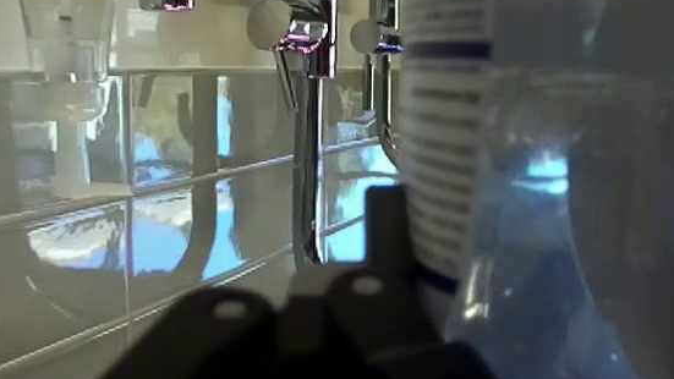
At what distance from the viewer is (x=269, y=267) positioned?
0.972 metres

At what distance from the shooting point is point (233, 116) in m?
0.880

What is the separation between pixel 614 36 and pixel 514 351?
4.9cm

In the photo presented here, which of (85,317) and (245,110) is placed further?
(245,110)

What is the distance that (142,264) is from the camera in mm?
765

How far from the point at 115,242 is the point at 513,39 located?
2.094 feet

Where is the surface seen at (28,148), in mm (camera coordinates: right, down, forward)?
(-215, -29, 630)

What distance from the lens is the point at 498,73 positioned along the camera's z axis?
0.128 metres

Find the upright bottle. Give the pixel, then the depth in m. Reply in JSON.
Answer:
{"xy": [575, 50], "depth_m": 0.125}

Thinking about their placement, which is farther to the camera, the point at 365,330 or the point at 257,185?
the point at 257,185

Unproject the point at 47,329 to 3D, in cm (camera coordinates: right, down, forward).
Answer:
(-21.1, 10.2, 66.3)

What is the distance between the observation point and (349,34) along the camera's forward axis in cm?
102.3

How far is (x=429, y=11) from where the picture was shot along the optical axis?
13.8cm

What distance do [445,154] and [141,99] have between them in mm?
638

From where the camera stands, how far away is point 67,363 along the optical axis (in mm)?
685

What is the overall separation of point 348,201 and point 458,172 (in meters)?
0.967

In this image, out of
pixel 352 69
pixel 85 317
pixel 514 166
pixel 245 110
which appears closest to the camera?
pixel 514 166

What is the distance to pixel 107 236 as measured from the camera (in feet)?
2.356
